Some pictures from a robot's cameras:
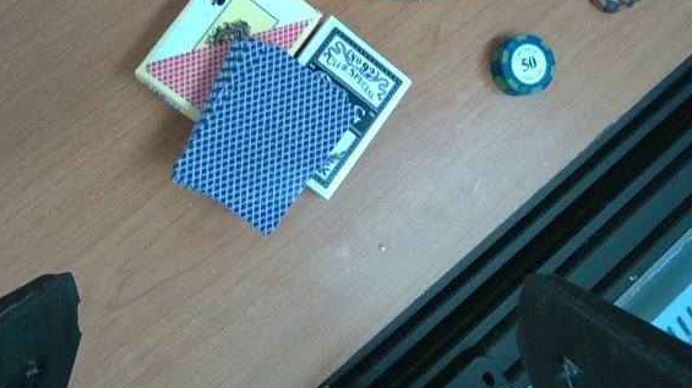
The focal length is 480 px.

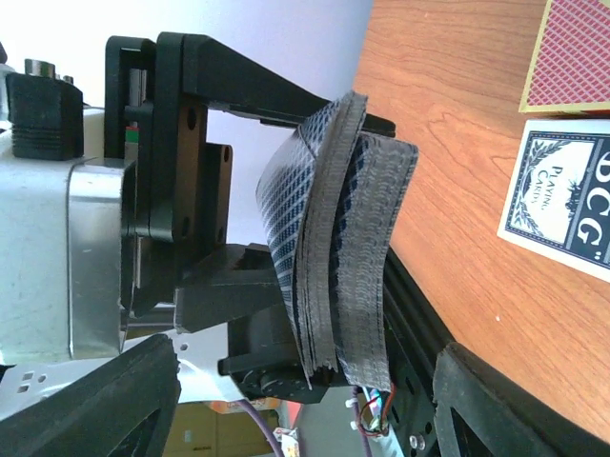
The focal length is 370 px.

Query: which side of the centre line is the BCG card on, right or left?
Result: right
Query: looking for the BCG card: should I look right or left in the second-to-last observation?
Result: left
